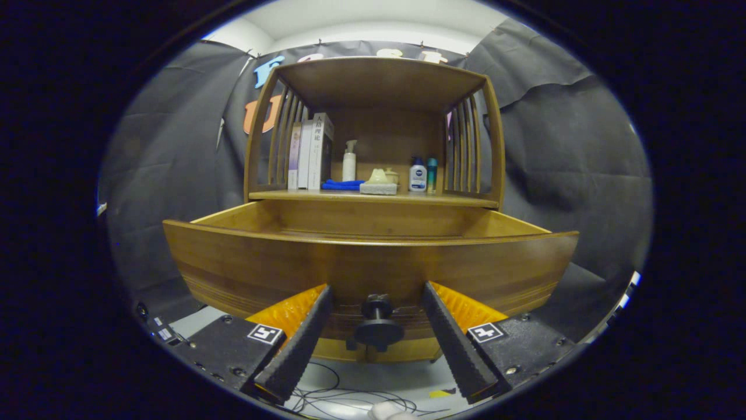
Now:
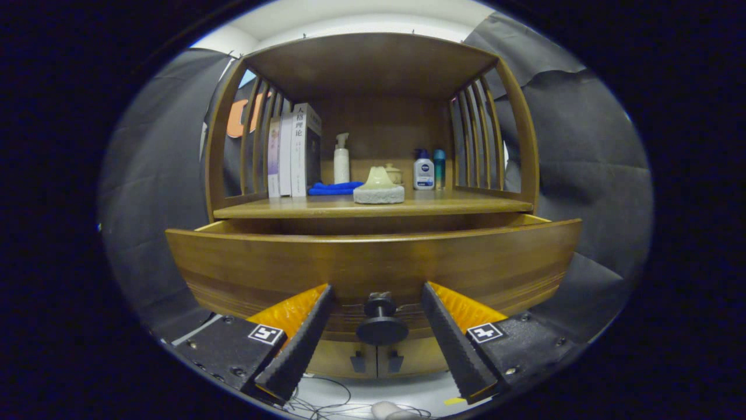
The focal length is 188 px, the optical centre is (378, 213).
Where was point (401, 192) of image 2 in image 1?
[395, 187]
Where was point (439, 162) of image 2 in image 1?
[431, 169]
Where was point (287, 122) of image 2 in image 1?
[307, 128]
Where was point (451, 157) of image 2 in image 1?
[442, 165]
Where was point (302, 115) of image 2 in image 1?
[320, 123]
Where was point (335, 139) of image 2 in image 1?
[345, 144]
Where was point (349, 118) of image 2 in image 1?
[358, 127]
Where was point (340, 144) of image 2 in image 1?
[349, 149]
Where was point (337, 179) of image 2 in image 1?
[344, 178]
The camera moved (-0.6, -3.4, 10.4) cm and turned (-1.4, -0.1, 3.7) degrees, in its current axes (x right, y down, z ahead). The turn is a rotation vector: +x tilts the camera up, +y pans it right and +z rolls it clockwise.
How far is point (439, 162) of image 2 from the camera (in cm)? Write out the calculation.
Match in image 1: (431, 169)
Lens distortion: too large to triangulate
Depth by eye ≈ 53.0 cm
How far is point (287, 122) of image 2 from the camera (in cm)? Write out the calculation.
Match in image 1: (307, 128)
Lens distortion: too large to triangulate
Depth by eye ≈ 36.7 cm
